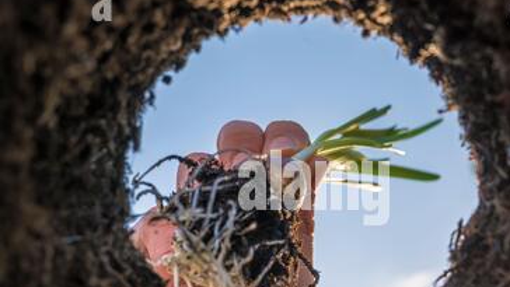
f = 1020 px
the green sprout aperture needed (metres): 0.034
